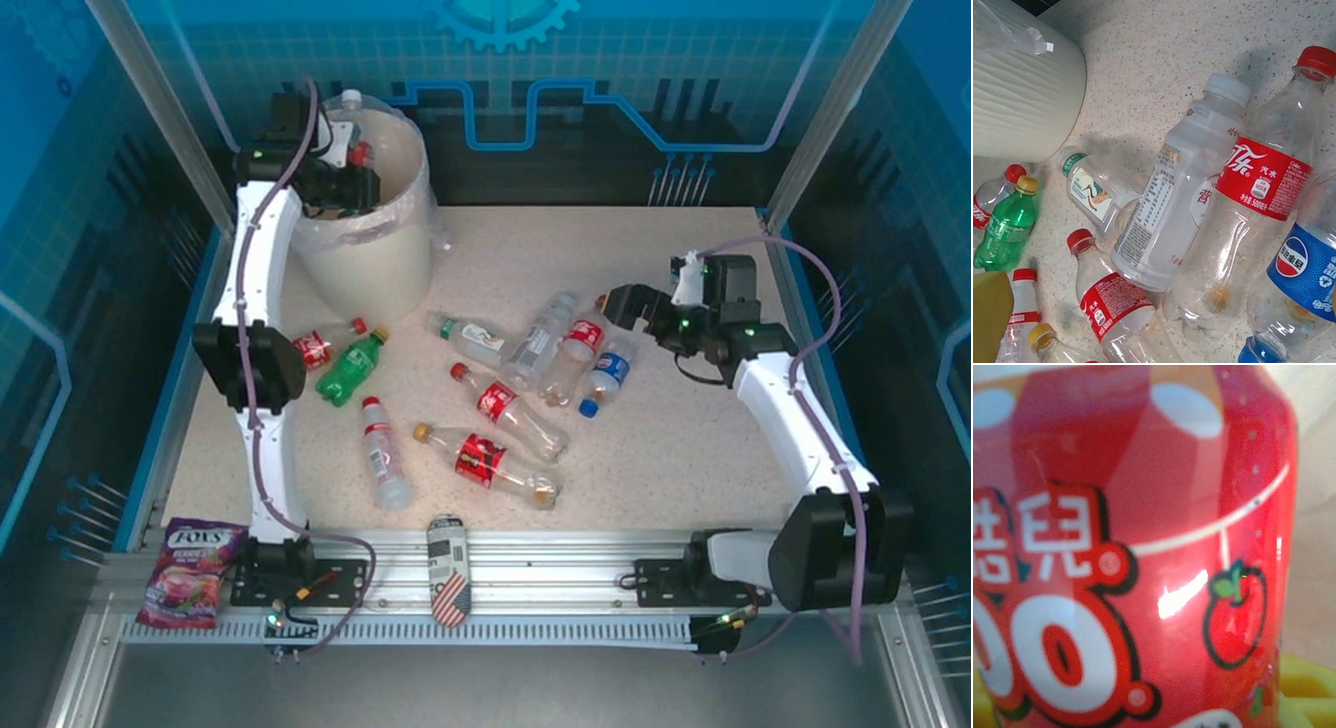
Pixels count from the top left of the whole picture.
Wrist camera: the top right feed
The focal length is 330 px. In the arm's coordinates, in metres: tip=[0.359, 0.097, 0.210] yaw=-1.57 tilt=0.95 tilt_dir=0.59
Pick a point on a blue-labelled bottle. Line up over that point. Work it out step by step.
Blue-labelled bottle: at (1310, 268)
Where the gripper would land: (1309, 272)
Gap right in the image ≈ 0.001 m
Gap up in the image ≈ 0.002 m
Image right, in the arm's axes = (cos(yaw), sin(yaw)) = (cos(-1.57), sin(-1.57)) = (0.001, -1.000)
Image up, in the arm's axes = (-sin(yaw), cos(yaw)) = (1.000, 0.001)
Move = gap right × image right + gap up × image up = 0.001 × (0.001, -1.000) + 0.002 × (1.000, 0.001) = (0.002, -0.001) m
Target = tip + move = (0.359, 0.097) + (0.002, -0.001) = (0.361, 0.096) m
Distance to move = √(0.002² + (-0.001)²) = 0.002 m
Lined up before moving (within 0.02 m)? 0.002 < 0.02, so yes
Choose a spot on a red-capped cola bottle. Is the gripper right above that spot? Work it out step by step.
Red-capped cola bottle: at (1261, 181)
Where the gripper would land: (1309, 272)
Gap right in the image ≈ -0.025 m
Gap up in the image ≈ 0.061 m
Image right, in the arm's axes = (cos(yaw), sin(yaw)) = (cos(-1.57), sin(-1.57)) = (0.001, -1.000)
Image up, in the arm's axes = (-sin(yaw), cos(yaw)) = (1.000, 0.001)
Move = gap right × image right + gap up × image up = -0.025 × (0.001, -1.000) + 0.061 × (1.000, 0.001) = (0.061, 0.025) m
Target = tip + move = (0.359, 0.097) + (0.061, 0.025) = (0.420, 0.122) m
Distance to move = √(0.061² + 0.025²) = 0.066 m
Lined up (within 0.02 m)? 0.066 ≥ 0.02, so no
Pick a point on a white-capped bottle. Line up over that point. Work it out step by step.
White-capped bottle: at (1174, 189)
Where the gripper would land: (1309, 272)
Gap right in the image ≈ -0.100 m
Gap up in the image ≈ 0.065 m
Image right, in the arm's axes = (cos(yaw), sin(yaw)) = (cos(-1.57), sin(-1.57)) = (0.001, -1.000)
Image up, in the arm's axes = (-sin(yaw), cos(yaw)) = (1.000, 0.001)
Move = gap right × image right + gap up × image up = -0.100 × (0.001, -1.000) + 0.065 × (1.000, 0.001) = (0.065, 0.100) m
Target = tip + move = (0.359, 0.097) + (0.065, 0.100) = (0.424, 0.197) m
Distance to move = √(0.065² + 0.100²) = 0.119 m
Lined up before moving (within 0.02 m)? 0.119 ≥ 0.02, so no
